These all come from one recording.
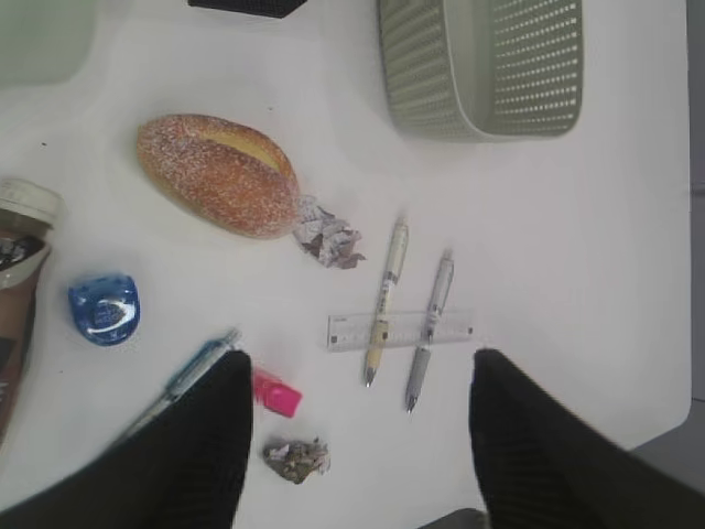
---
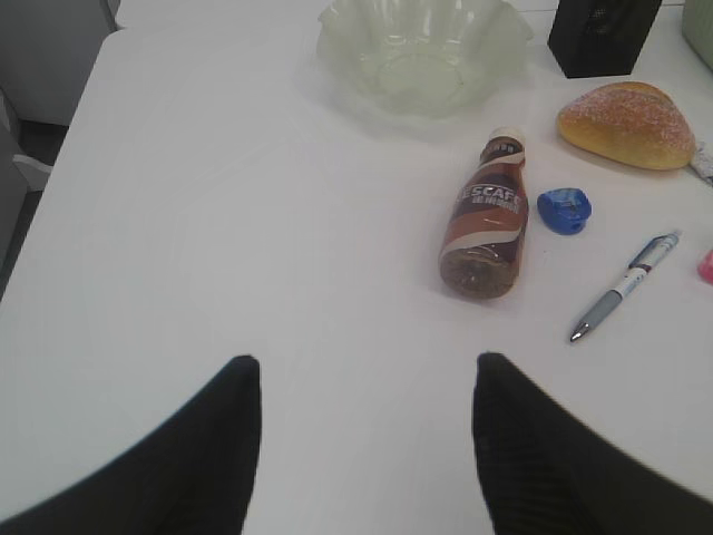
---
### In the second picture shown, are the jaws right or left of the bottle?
left

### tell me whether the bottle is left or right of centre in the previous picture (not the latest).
left

